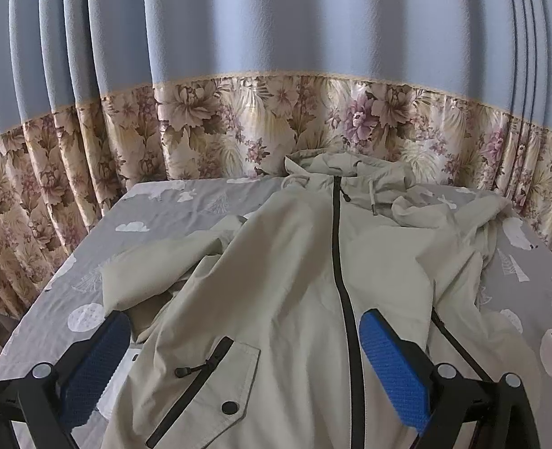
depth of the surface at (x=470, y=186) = 71.1 centimetres
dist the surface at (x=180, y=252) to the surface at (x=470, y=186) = 83.8 centimetres
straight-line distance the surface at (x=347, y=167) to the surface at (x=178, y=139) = 39.3 centimetres
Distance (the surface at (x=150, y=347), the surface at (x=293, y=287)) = 17.2 centimetres
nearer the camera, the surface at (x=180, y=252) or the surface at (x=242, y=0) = the surface at (x=180, y=252)
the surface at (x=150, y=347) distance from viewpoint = 24.0 centimetres
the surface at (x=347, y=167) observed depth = 53.1 centimetres
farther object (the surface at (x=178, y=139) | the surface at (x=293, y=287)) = the surface at (x=178, y=139)
